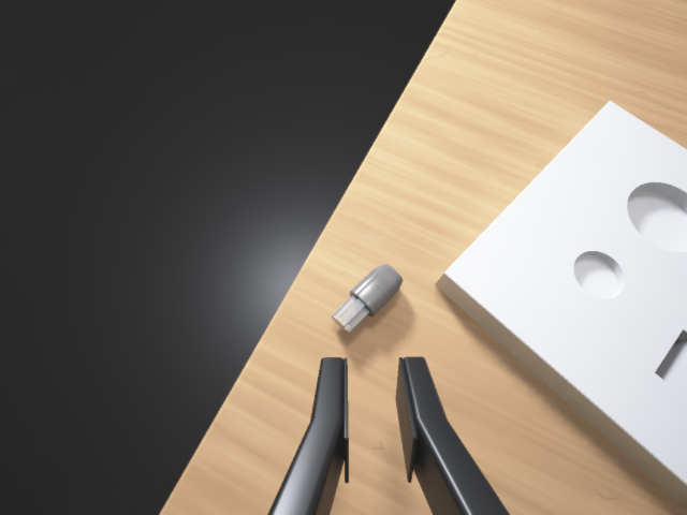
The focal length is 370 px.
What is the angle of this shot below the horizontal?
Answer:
68 degrees
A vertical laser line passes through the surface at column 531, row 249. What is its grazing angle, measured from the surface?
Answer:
90 degrees
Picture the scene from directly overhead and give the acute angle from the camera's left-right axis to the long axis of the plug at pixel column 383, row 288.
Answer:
45 degrees
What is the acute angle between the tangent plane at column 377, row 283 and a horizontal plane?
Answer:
2 degrees
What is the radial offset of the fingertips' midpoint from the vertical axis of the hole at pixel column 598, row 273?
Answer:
13 cm
